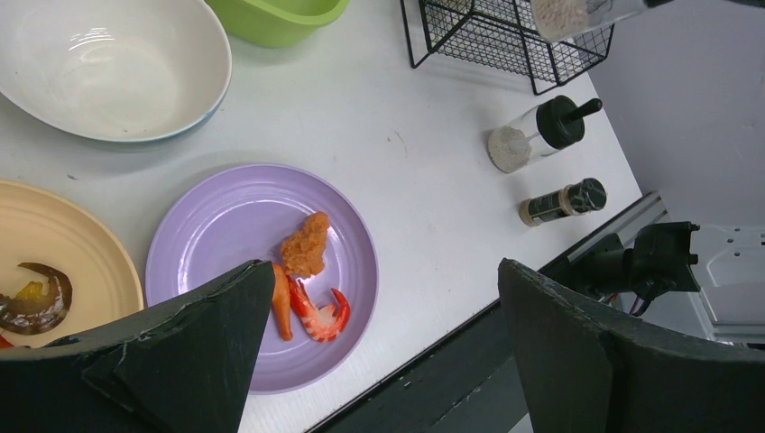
With left and right reversed by mistake, which of the black cap at (588, 191) or the dark shrimp would be picked as 'the one on the left'? the black cap
A scanner reads this picture one horizontal line at a time, beginning with the bottom line. Which of the dark shrimp or the black cap at (588, 191) does it reach first? the dark shrimp
Would shifting the gripper slightly rightward, as seen by the camera, bring it nearer to the dark shrimp? no
Sweeping your gaze down the frame from its upper edge, which would you notice first, the black cap at (588, 191) or the dark shrimp? the black cap
By the rule that equal-sized things look smaller with distance, which of two equal-sized objects at these positions would seem smallest, the dark shrimp or the black cap at (588, 191)? the black cap
If this scene were split into depth-ordered layers for compositing, would the layer for the dark shrimp sit below the layer for the black cap at (588, 191)? no
